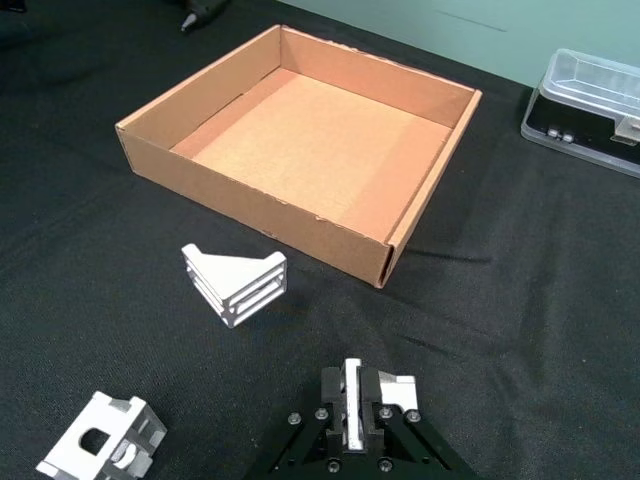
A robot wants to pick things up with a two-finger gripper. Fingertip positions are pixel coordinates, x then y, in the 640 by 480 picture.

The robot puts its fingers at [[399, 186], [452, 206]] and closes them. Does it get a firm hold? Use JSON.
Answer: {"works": true}

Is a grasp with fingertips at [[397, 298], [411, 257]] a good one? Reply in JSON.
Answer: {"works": false, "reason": "finger_hits_object"}

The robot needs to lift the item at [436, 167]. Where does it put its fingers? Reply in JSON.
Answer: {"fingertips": [[402, 176], [457, 207]]}

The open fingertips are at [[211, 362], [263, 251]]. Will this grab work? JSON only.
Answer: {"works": true}

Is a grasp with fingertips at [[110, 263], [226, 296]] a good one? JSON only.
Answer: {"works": false, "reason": "finger_hits_object"}

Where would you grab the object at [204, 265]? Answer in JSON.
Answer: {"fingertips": [[176, 274], [296, 303]]}

